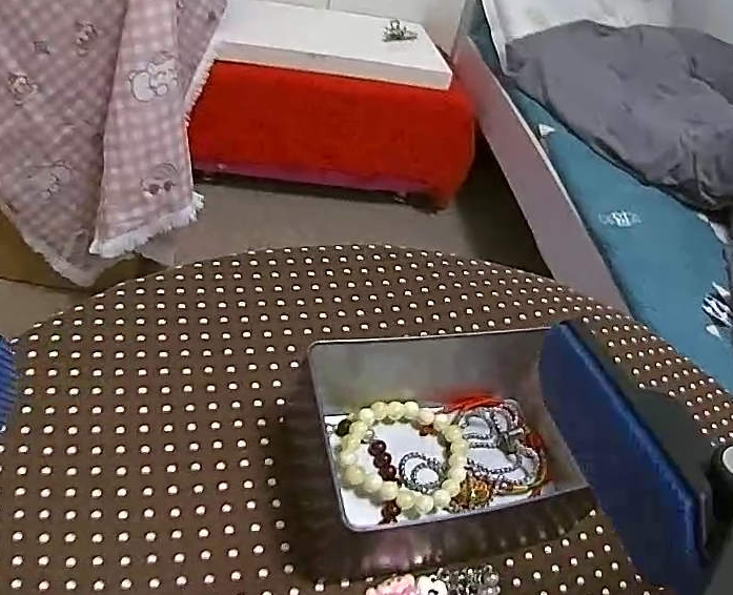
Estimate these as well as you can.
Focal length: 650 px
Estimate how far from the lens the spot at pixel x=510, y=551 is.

31.1 centimeters

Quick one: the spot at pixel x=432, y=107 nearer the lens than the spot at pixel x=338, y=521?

no

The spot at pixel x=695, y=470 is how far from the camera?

7.8 centimeters

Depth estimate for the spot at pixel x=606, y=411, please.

9.5 centimeters

